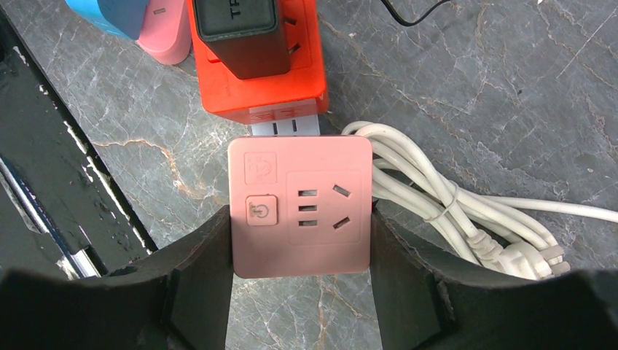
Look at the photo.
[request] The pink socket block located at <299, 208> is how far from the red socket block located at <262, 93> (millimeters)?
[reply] 56 mm
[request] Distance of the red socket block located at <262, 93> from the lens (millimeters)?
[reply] 145 mm
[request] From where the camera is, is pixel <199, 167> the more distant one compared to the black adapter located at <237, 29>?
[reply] Yes
